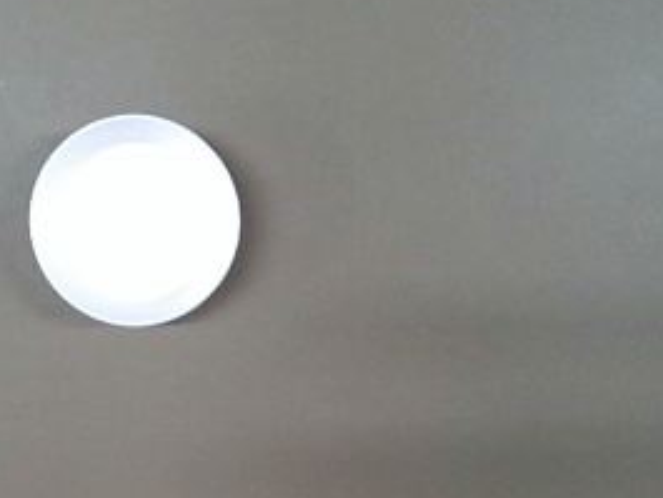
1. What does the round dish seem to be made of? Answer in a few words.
Plastic or ceramic, hard to tell
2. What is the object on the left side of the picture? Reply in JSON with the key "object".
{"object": "white round plate or shallow bowl"}
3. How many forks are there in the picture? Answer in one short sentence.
There are no forks in the picture.
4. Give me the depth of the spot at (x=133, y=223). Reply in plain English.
Depth: 582 mm.
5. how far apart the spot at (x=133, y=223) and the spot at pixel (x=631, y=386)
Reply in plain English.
The distance is about 327 mm.
